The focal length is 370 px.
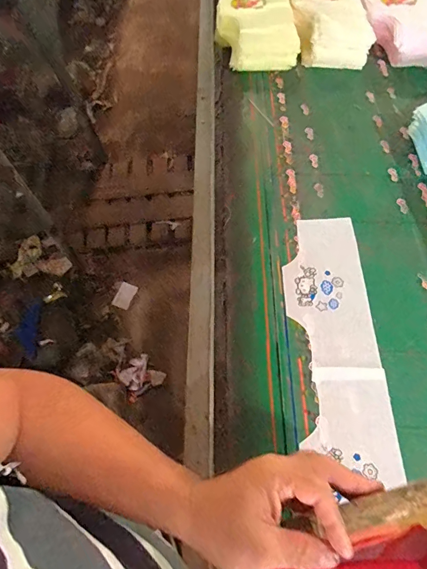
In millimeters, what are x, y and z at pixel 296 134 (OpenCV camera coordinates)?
(174, -318, 759)

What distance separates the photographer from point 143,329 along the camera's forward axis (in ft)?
4.93

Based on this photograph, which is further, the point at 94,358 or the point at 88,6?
the point at 88,6

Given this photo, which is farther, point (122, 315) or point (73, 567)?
point (122, 315)

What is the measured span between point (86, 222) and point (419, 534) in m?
1.62

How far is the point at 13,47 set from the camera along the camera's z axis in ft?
3.77

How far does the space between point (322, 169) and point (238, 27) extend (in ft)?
1.31

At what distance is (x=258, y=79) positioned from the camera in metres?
0.82

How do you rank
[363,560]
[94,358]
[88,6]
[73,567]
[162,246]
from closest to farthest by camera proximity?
[73,567]
[363,560]
[94,358]
[162,246]
[88,6]

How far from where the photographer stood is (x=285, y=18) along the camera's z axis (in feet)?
2.70

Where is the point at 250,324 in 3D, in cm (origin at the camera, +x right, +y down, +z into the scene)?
(5.9, 6.3, 59.9)

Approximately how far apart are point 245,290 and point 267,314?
5.4cm

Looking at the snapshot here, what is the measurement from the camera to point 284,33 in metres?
0.82

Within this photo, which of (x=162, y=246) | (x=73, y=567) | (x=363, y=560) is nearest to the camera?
(x=73, y=567)

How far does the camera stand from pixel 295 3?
83.4 cm

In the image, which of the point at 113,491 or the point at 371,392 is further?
the point at 371,392

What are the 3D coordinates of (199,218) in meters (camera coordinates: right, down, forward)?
(-0.025, -0.122, 0.676)

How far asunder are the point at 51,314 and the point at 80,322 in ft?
0.43

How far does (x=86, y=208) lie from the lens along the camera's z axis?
171.7cm

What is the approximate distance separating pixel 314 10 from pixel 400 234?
58.4cm

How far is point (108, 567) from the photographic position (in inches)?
12.39

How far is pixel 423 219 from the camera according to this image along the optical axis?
2.186 feet

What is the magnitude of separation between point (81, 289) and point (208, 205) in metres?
1.06
